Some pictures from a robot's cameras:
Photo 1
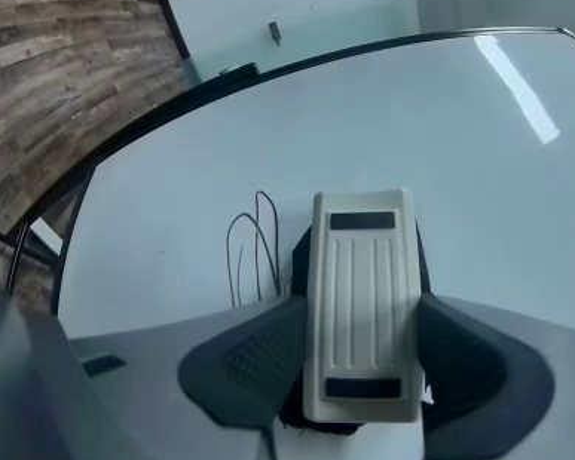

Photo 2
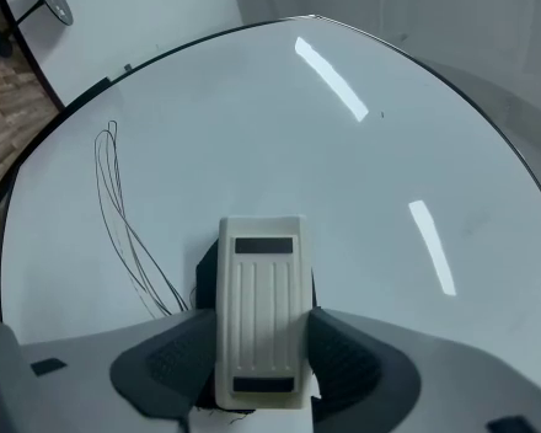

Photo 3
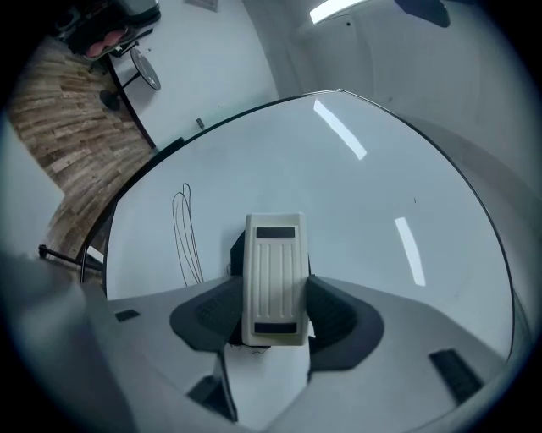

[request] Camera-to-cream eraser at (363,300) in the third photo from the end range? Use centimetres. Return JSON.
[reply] {"answer_cm": 9.5}
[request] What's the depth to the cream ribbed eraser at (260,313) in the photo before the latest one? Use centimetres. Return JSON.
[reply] {"answer_cm": 9.1}
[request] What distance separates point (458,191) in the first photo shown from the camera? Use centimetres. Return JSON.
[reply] {"answer_cm": 11.3}
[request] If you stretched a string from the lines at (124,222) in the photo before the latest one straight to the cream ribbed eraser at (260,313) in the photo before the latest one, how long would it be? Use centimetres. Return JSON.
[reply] {"answer_cm": 14.8}
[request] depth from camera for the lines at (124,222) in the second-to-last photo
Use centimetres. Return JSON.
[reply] {"answer_cm": 14.5}
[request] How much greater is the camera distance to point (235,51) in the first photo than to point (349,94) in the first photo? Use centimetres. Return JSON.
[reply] {"answer_cm": 153.0}
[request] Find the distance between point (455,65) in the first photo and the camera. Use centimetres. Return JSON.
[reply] {"answer_cm": 15.3}
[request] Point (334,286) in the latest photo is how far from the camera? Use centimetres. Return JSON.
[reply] {"answer_cm": 8.0}
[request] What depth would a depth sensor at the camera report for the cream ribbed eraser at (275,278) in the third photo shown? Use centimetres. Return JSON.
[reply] {"answer_cm": 10.3}
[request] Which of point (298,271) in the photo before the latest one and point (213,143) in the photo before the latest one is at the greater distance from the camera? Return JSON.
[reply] {"answer": "point (213,143) in the photo before the latest one"}
